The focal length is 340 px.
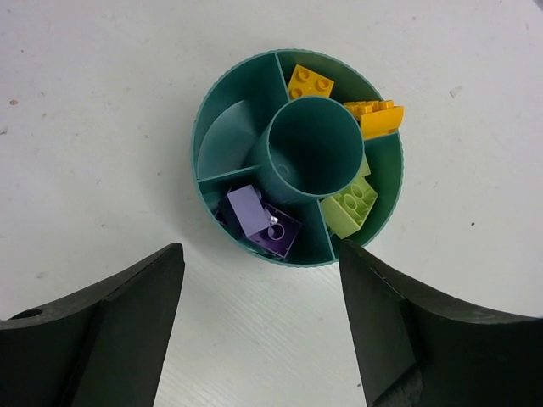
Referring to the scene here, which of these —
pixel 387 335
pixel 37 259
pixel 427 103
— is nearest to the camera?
pixel 387 335

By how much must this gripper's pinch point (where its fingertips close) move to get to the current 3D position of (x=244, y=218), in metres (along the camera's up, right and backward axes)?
(0.011, -0.014, -0.074)

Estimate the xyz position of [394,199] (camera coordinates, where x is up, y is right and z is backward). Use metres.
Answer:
(0.004, 0.087, -0.240)

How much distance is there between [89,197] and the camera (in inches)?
11.02

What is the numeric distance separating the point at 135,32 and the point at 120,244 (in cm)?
19.0

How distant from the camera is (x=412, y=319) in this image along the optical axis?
0.072m

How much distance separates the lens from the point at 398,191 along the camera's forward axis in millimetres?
239

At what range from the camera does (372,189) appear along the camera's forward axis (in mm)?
257

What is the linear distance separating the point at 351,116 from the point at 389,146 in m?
0.060

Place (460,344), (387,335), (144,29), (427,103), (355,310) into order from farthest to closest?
(427,103) > (144,29) > (355,310) > (387,335) > (460,344)

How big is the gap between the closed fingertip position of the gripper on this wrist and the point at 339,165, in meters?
0.113

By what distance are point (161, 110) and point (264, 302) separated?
7.70 inches

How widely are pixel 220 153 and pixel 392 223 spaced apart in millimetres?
184

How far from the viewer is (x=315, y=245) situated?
244 mm

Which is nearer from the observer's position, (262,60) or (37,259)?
(262,60)

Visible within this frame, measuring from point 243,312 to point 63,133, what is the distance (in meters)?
0.217

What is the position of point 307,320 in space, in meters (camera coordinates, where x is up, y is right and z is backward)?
(-0.106, 0.032, -0.311)

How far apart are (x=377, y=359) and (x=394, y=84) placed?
32.6cm

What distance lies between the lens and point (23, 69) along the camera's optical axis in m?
0.277

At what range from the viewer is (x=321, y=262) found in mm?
221

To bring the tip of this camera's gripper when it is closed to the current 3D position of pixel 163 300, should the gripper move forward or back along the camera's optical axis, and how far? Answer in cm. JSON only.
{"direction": "back", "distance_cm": 2.8}

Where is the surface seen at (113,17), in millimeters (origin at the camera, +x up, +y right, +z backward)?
(169, -143, -297)

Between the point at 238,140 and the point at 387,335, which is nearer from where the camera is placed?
the point at 387,335

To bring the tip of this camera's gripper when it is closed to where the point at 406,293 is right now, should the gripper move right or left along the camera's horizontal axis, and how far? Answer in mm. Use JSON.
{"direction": "right", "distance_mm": 40}

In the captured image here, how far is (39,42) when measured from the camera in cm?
28.2

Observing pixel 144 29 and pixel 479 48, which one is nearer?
pixel 144 29

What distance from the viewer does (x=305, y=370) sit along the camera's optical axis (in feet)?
1.005
